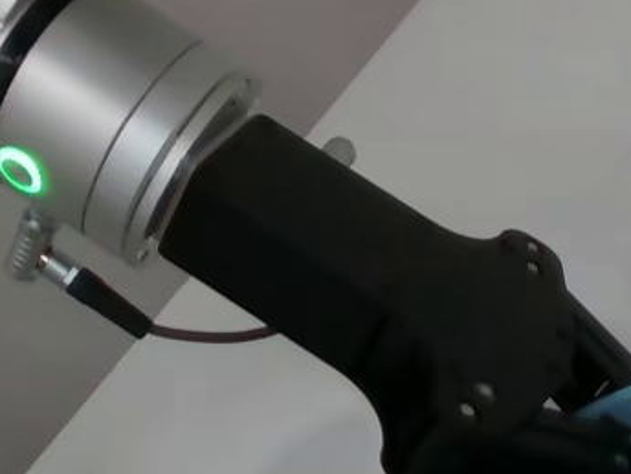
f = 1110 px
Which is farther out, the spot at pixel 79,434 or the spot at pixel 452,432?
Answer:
the spot at pixel 79,434
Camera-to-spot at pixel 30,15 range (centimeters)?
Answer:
28.6 centimetres
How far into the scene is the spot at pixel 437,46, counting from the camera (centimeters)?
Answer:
79.8 centimetres
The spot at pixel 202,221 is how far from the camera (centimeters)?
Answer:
29.6 centimetres
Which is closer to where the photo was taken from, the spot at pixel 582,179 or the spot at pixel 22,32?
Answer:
the spot at pixel 22,32
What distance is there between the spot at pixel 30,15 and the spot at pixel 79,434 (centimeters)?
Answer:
52.8 centimetres
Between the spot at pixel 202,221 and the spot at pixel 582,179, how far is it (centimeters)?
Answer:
31.5 centimetres
